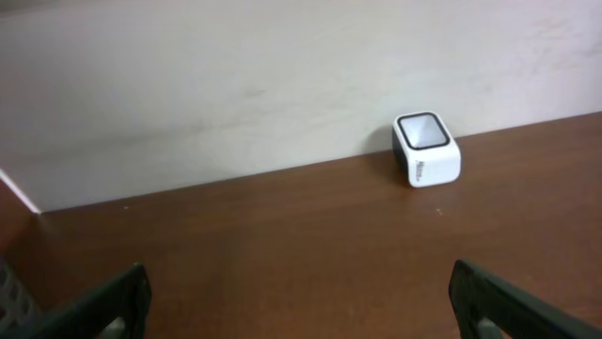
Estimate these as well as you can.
Q1. camera to the point at (565, 139) distance pls
A rough figure will do.
A1. roughly 582 mm

Q2. Please identify which of the point at (428, 276) and the point at (436, 107) is nearest the camera.
A2. the point at (428, 276)

Q3. What is the depth value of the point at (327, 278)? A rough figure will do.
A3. roughly 416 mm

Q4. the depth at the point at (91, 58)? A rough figure will do.
A4. roughly 514 mm

Q5. Depth to the point at (187, 106), please. A rough figure will do.
A5. roughly 575 mm

Q6. Estimate, in the real 3D scene, the distance from the point at (428, 276) to the point at (336, 258). A rough figure will do.
A6. roughly 124 mm

